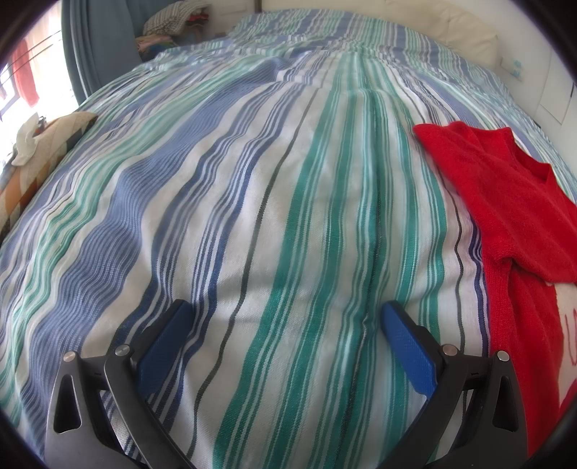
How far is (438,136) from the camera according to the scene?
5.36 inches

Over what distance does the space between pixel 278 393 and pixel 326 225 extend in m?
0.073

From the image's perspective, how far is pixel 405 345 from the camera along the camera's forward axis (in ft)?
0.201

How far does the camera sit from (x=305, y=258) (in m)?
0.092

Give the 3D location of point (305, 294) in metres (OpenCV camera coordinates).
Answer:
(0.007, 0.021, 0.084)

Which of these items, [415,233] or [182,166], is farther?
[182,166]

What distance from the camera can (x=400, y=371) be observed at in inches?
2.60

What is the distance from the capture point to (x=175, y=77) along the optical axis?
31.5 centimetres

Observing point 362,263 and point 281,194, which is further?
point 281,194

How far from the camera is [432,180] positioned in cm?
12.4

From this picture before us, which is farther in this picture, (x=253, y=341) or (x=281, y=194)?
(x=281, y=194)

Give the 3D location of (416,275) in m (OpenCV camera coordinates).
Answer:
(0.058, 0.016, 0.087)

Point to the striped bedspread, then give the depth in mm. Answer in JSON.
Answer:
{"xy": [252, 216], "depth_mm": 107}

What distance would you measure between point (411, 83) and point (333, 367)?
0.420m

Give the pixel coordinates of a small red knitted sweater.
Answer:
(505,201)

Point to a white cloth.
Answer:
(26,142)

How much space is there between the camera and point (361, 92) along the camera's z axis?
0.192 metres

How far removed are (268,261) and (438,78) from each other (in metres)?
0.710

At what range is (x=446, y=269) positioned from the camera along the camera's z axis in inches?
3.49

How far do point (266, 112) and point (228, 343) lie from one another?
175 millimetres
